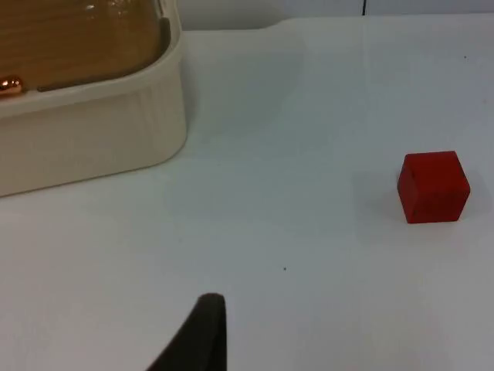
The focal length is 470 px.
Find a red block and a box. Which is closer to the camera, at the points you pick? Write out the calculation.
Red block: pixel (434, 187), depth: about 44.8 cm
Box: pixel (93, 136), depth: about 49.5 cm
Comparison: 44.8 < 49.5
Answer: red block
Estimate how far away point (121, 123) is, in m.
0.491
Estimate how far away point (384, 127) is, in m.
0.578
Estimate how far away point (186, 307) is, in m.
0.436
